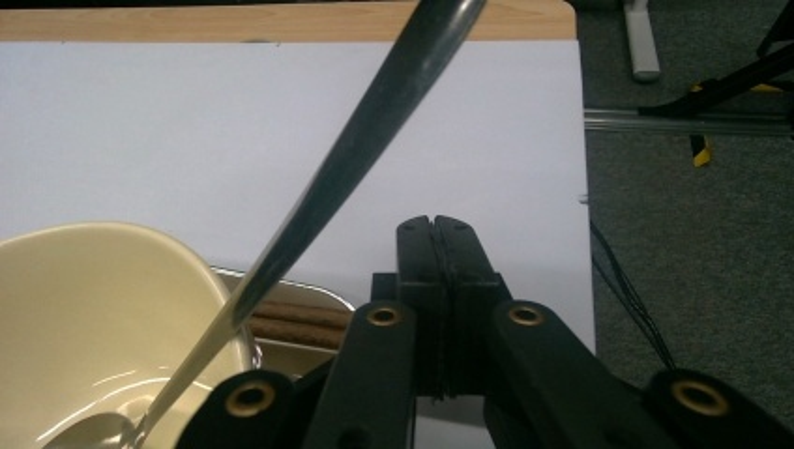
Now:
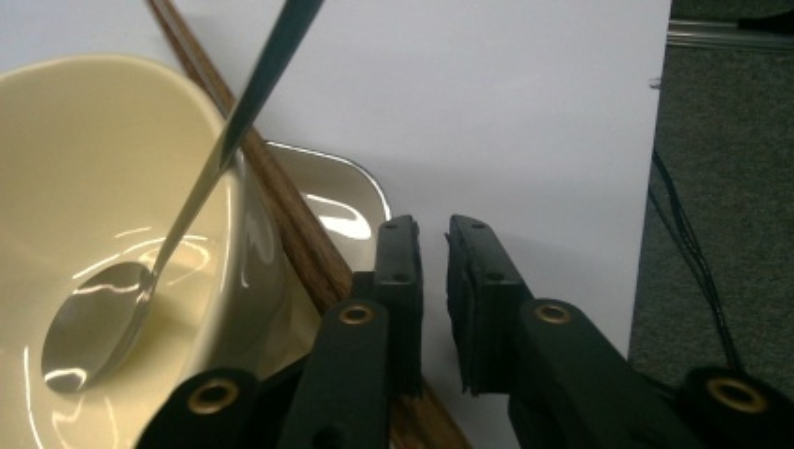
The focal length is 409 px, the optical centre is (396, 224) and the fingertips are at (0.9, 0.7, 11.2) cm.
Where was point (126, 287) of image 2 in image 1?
[105, 438]
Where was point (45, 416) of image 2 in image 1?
out of view
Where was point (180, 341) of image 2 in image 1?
out of view
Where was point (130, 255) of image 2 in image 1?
[106, 404]
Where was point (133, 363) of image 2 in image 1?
out of view
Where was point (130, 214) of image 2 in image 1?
[111, 360]
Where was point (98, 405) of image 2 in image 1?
out of view
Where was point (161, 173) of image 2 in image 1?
[148, 319]
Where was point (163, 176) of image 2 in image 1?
[150, 322]
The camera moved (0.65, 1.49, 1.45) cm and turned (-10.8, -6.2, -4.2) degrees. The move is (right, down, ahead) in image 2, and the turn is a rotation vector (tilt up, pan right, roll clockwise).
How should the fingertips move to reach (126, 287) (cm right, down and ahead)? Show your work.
Match in image 1: (105, 438)
Lens distortion: small
With the camera's turn undone = (105, 438) rotated by (10.8, 6.2, 4.2) degrees = (174, 320)
Disparity in x = 174 - 126 = 48 px
Pixels from centre = 174 - 396 = -222 px
Depth = (focal length * move right - pixels from centre * move ahead) / disparity = (409 * 0.65 - (-222) * 1.45) / 48 = (265.85 - (-321.9)) / 48 = 587.75 / 48 = 12.2 cm
Right of the camera = (x - centre x) * depth / focal length = (126 - 396) * 12.2 / 409 = -8.1 cm
Down from the camera = (y - centre y) * depth / focal length = (287 - 224) * 12.2 / 409 = 1.9 cm
Offset = (right, down, depth) - fingertips = (-8.1, 1.9, 12.2) - (0.9, 0.7, 11.2) = (-9.0, 1.2, 1.0) cm
Would closing now pinch that exact spot? no
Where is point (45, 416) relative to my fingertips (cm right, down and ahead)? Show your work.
Match in image 1: out of view, so can't triangulate
Estimated depth ~ 11.9 cm
Right of the camera = (x - centre x) * depth / focal length = (45 - 396) * 11.9 / 409 = -10.2 cm
Down from the camera = (y - centre y) * depth / focal length = (416 - 224) * 11.9 / 409 = 5.6 cm
Offset = (right, down, depth) - fingertips = (-10.2, 5.6, 11.9) - (0.9, 0.7, 11.2) = (-11.1, 4.9, 0.7) cm
Would closing now pinch that exact spot? no
